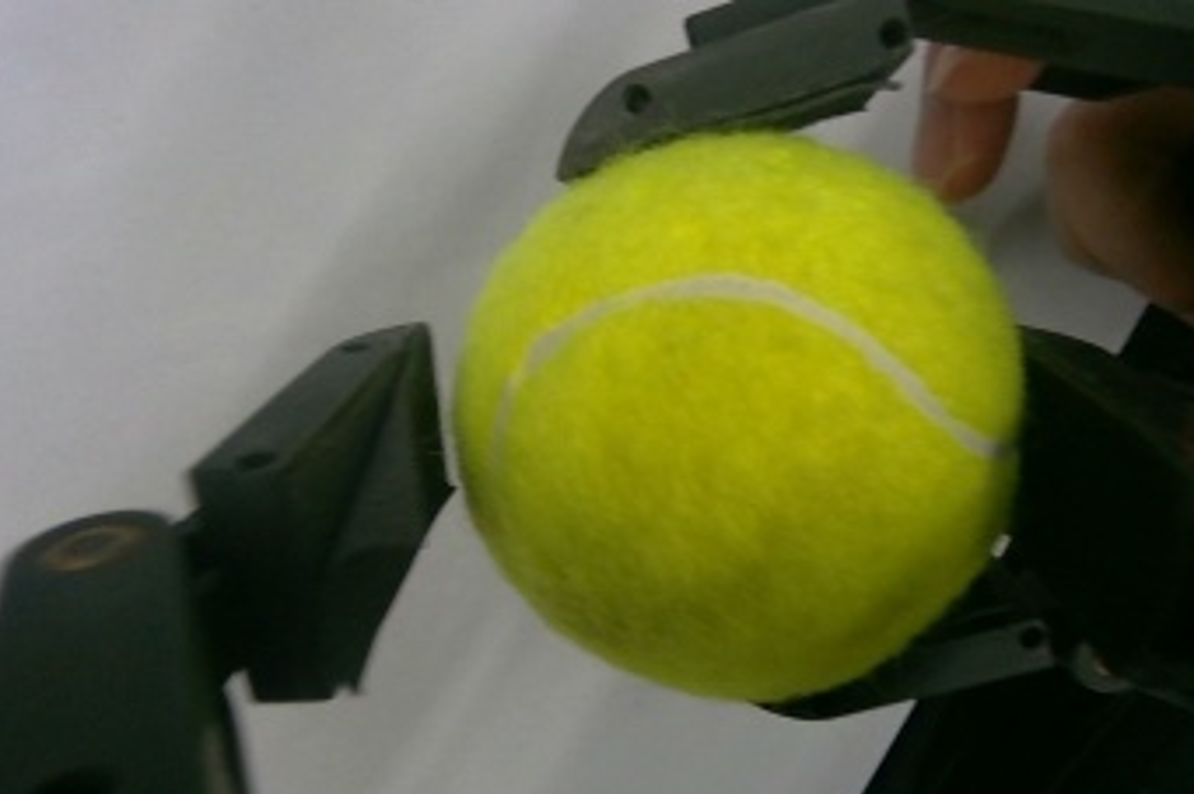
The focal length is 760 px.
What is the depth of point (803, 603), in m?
0.08
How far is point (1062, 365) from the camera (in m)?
0.09
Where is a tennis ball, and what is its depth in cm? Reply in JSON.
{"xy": [740, 386], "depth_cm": 7.2}
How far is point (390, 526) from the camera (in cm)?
8.0
